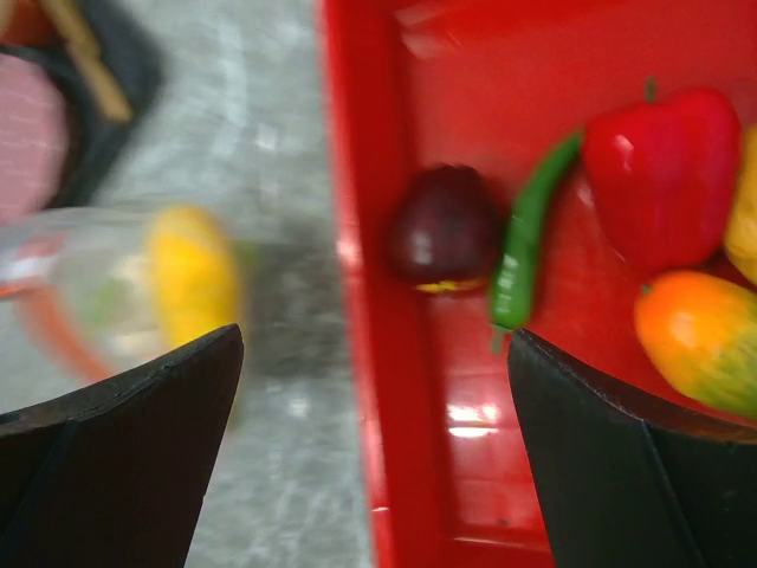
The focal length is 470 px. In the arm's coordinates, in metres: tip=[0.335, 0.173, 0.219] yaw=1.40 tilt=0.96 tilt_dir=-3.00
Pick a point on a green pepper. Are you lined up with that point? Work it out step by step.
Green pepper: pixel (511, 292)
Where the gripper would land, going straight down: (487, 315)
Offset right in the image: about 0.017 m
Offset up in the image: about 0.015 m
Image right, in the arm's axes = (cos(yaw), sin(yaw)) = (cos(1.40), sin(1.40)) = (0.170, 0.985)
Image up, in the arm's axes = (-sin(yaw), cos(yaw)) = (-0.985, 0.170)
Move = offset right * image right + offset up * image up = 0.017 * (0.170, 0.985) + 0.015 * (-0.985, 0.170) = (-0.012, 0.019) m
Goal = tip + move = (0.335, 0.173) + (-0.012, 0.019) = (0.323, 0.192) m
Length of the move = sqrt((-0.012)^2 + 0.019^2) = 0.022 m
Lined up (within 0.02 m)? 0.022 >= 0.02, so no
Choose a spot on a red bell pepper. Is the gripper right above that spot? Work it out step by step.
Red bell pepper: pixel (660, 160)
Where the gripper would land, going straight down: (487, 315)
Offset right in the image: about 0.097 m
Offset up in the image: about 0.082 m
Image right, in the arm's axes = (cos(yaw), sin(yaw)) = (cos(1.40), sin(1.40)) = (0.170, 0.985)
Image up, in the arm's axes = (-sin(yaw), cos(yaw)) = (-0.985, 0.170)
Move = offset right * image right + offset up * image up = 0.097 * (0.170, 0.985) + 0.082 * (-0.985, 0.170) = (-0.064, 0.109) m
Goal = tip + move = (0.335, 0.173) + (-0.064, 0.109) = (0.271, 0.282) m
Length of the move = sqrt((-0.064)^2 + 0.109^2) = 0.126 m
Lined up (within 0.02 m)? 0.126 >= 0.02, so no
